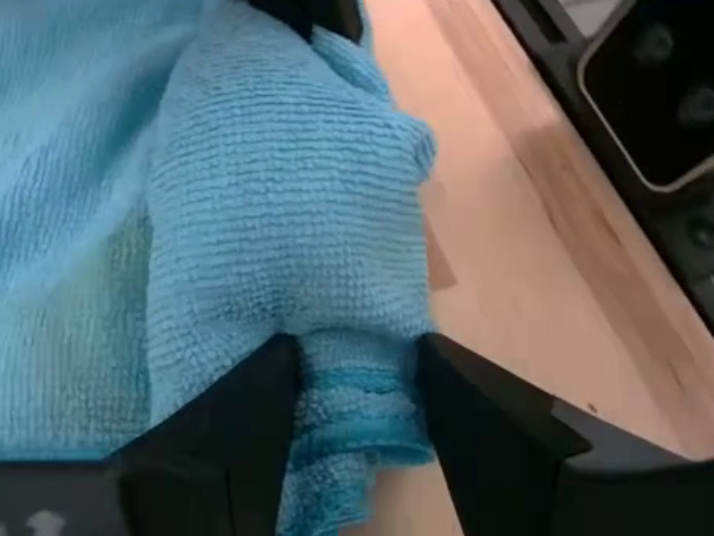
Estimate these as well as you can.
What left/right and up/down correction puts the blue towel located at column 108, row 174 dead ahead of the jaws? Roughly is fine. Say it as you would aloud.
Six centimetres left; three centimetres up.

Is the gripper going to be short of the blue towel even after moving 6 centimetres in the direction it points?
Nope.

